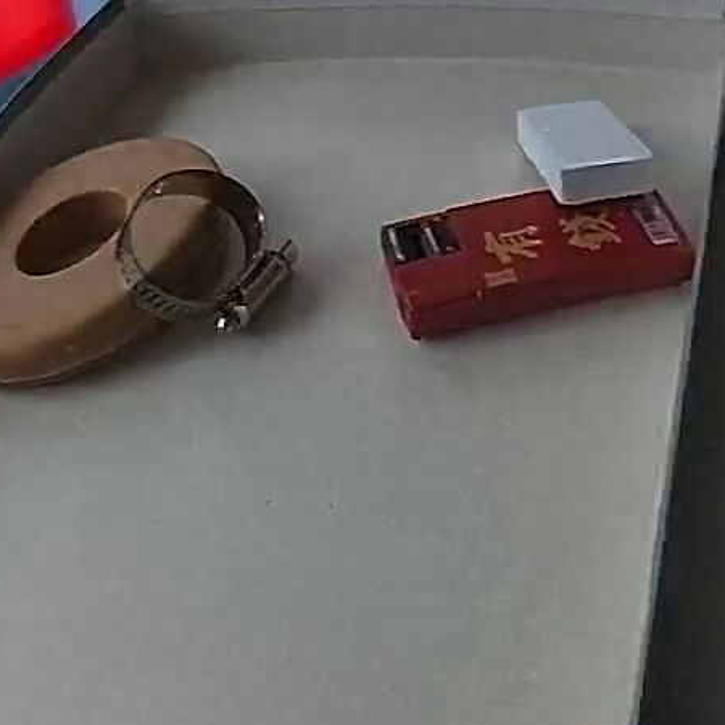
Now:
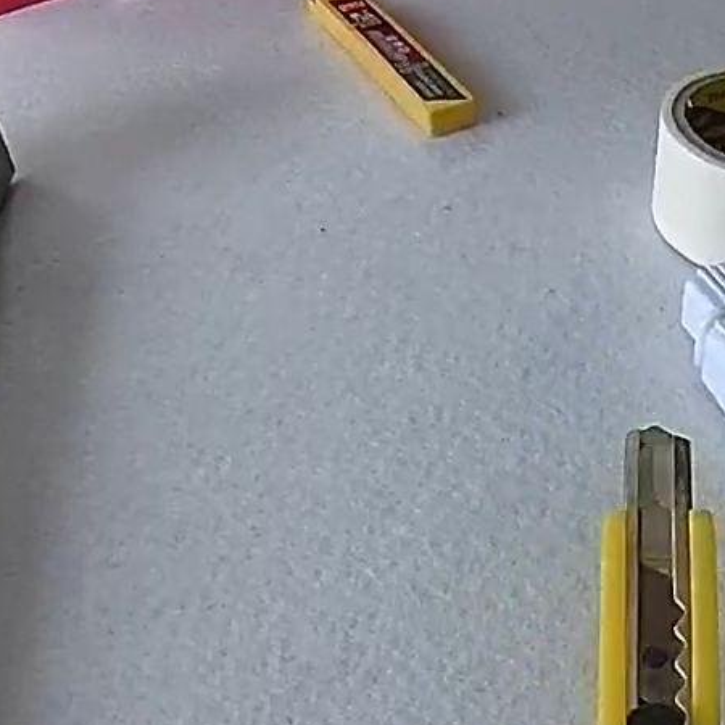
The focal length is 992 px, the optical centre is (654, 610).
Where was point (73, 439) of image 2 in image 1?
out of view
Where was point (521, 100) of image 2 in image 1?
out of view
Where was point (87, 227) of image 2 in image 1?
out of view
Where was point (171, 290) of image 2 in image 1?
out of view
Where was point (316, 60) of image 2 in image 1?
out of view
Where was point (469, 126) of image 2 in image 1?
out of view
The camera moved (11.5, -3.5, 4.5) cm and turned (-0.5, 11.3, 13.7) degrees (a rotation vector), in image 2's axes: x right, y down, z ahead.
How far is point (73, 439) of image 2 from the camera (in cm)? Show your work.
Match in image 1: out of view, so can't triangulate
Depth by eye: about 18.2 cm
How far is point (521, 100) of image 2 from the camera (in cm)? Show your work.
Match in image 1: out of view, so can't triangulate
Depth by eye: about 25.0 cm
